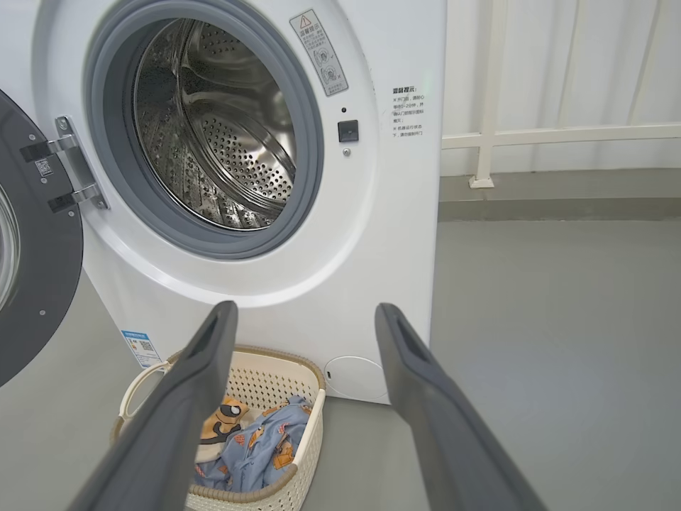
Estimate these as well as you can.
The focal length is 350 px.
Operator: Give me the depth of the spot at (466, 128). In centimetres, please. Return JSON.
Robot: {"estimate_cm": 117.3}
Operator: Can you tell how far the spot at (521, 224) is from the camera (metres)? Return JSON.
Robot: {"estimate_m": 1.148}
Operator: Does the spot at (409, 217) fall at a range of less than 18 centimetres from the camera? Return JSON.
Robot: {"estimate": false}
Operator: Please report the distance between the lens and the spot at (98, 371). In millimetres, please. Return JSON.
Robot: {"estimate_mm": 708}
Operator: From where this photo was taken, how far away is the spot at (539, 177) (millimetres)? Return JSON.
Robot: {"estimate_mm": 1266}
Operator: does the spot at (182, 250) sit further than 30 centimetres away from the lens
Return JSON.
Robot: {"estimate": true}
